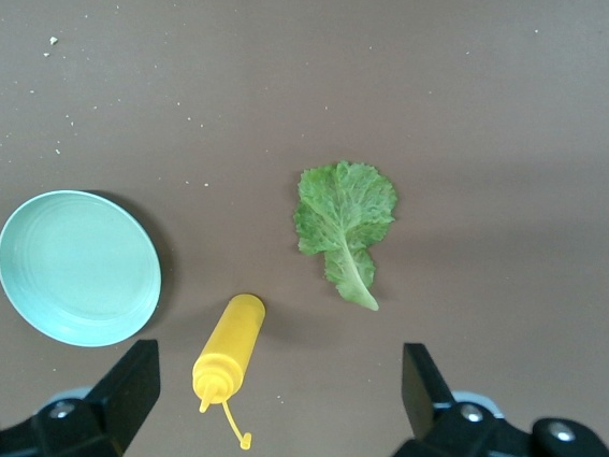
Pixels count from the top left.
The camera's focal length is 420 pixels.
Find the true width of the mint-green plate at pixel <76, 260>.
About 19.8 centimetres across.
